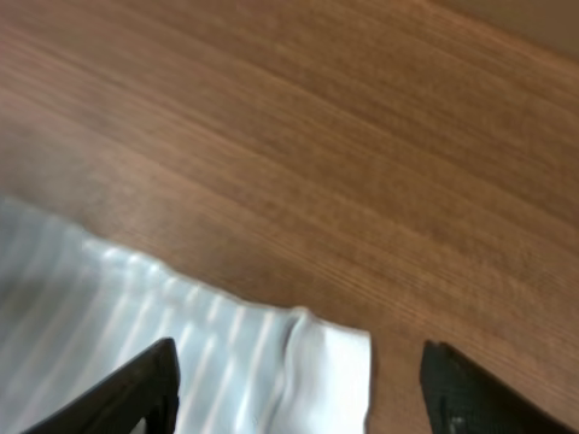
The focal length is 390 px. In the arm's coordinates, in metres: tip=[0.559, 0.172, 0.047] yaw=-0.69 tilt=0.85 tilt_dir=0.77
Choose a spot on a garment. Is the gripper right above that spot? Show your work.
Garment: at (52, 301)
Where the gripper would land: (291, 368)
Error right in the picture: about -0.092 m
Error up in the picture: about 0.022 m
Picture right, in the arm's axes = (cos(yaw), sin(yaw)) = (cos(-0.69), sin(-0.69)) = (0.771, -0.637)
Picture up, in the arm's axes = (-sin(yaw), cos(yaw)) = (0.637, 0.771)
Move = error right * picture right + error up * picture up = -0.092 * (0.771, -0.637) + 0.022 * (0.637, 0.771) = (-0.057, 0.076) m
Goal = tip + move = (0.559, 0.172) + (-0.057, 0.076) = (0.502, 0.248) m
Distance to move = sqrt((-0.057)^2 + 0.076^2) = 0.095 m
Lined up (within 0.02 m)? 0.095 >= 0.02, so no
